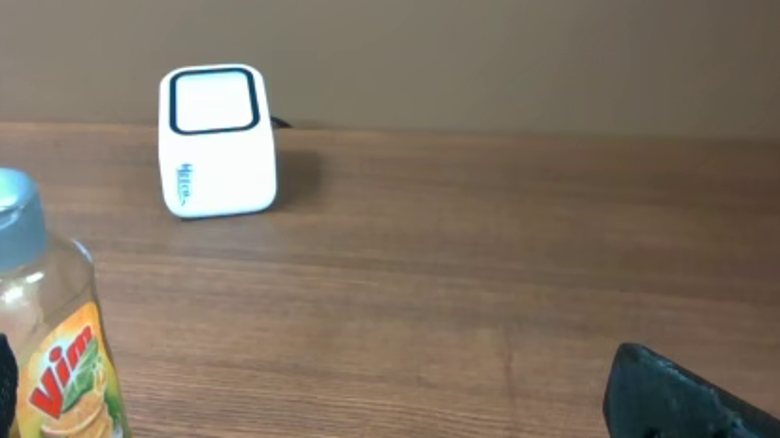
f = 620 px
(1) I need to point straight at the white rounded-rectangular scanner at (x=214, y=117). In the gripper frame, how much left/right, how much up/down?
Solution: 8.1 cm to the left, then 11.4 cm down
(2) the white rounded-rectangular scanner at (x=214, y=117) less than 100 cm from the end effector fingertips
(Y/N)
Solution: Y
